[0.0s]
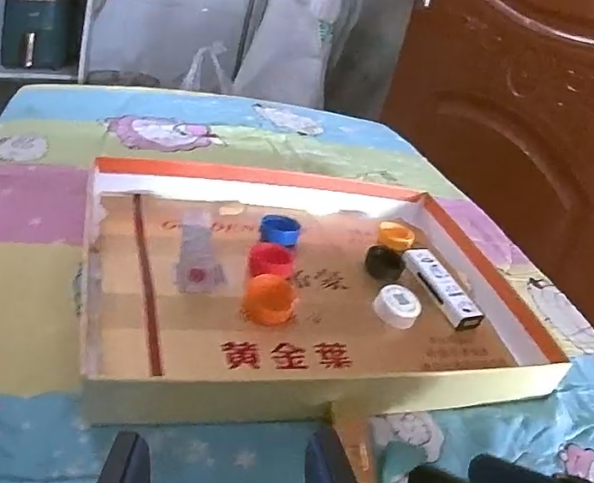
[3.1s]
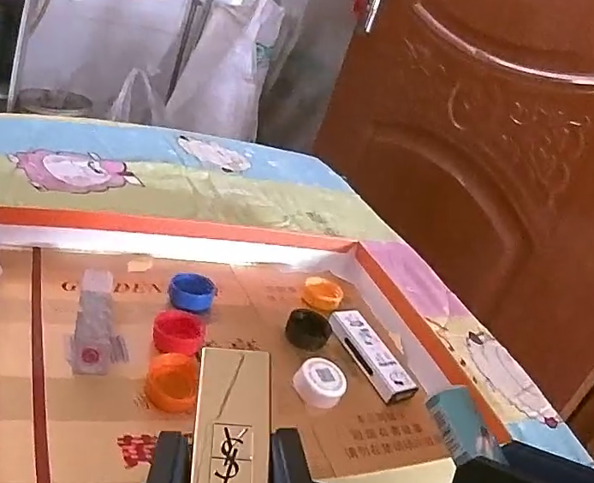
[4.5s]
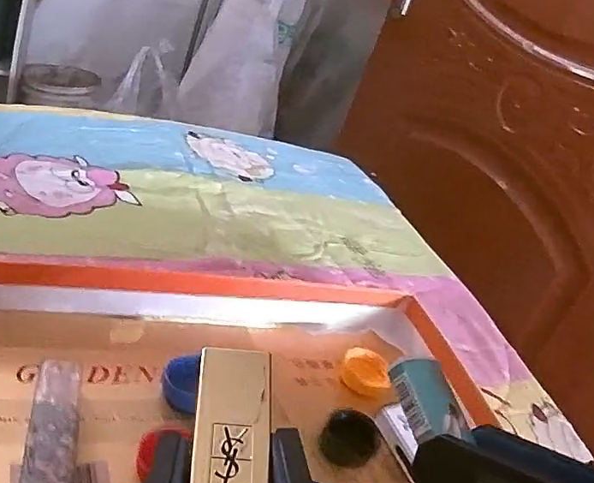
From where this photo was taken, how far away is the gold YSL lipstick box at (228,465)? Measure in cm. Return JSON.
{"answer_cm": 10.5}

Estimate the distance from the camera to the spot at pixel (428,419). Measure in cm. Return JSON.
{"answer_cm": 15.1}

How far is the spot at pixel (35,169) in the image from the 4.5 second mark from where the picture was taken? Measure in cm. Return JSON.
{"answer_cm": 38.4}

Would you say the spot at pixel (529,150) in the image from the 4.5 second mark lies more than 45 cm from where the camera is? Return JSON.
{"answer": true}

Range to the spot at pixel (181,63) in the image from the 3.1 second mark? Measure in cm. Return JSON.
{"answer_cm": 196.7}

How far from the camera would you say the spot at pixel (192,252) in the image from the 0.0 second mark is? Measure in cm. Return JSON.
{"answer_cm": 30.9}

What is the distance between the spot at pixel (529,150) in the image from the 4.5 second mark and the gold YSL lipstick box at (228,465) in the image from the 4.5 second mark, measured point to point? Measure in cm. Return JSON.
{"answer_cm": 72.1}

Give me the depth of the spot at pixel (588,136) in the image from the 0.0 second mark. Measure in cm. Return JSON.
{"answer_cm": 71.6}

